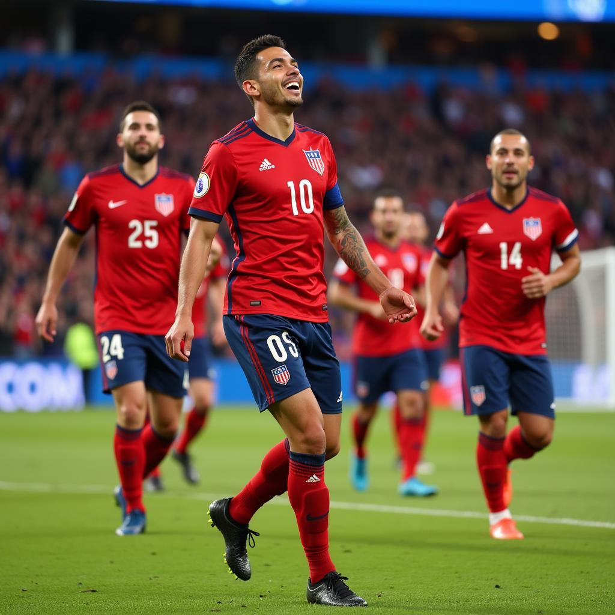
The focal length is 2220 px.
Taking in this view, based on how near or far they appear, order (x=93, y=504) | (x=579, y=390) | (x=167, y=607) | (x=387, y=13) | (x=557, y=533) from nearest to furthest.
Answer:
(x=167, y=607) → (x=557, y=533) → (x=93, y=504) → (x=579, y=390) → (x=387, y=13)

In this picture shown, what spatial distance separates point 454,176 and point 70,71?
1057cm

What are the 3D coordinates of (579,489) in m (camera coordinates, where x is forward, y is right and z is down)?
(18.73, 2.30, 1.53)

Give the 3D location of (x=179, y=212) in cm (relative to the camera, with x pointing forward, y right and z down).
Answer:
(1445, -83, -62)

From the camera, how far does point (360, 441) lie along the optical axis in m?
19.5

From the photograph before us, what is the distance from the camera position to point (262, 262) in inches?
396

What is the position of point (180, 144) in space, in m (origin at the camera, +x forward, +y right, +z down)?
(55.28, -3.16, -4.05)

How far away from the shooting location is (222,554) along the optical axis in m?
12.3

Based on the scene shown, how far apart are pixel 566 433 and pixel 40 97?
26.7m

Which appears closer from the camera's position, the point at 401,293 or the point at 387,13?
the point at 401,293

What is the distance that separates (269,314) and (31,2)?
52846 mm

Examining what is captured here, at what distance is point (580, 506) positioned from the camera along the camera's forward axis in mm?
16281

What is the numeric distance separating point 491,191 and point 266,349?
4793mm

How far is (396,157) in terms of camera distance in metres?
59.6

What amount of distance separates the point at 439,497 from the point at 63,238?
473cm

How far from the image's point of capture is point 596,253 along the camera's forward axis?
4641 cm

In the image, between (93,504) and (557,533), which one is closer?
(557,533)

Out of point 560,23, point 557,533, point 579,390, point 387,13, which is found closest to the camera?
point 557,533

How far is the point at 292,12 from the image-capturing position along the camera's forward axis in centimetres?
6525

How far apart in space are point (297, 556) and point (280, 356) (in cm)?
271

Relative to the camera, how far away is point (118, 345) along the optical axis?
13.8 metres

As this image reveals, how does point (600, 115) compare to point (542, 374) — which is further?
point (600, 115)

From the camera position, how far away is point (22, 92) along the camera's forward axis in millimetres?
55500
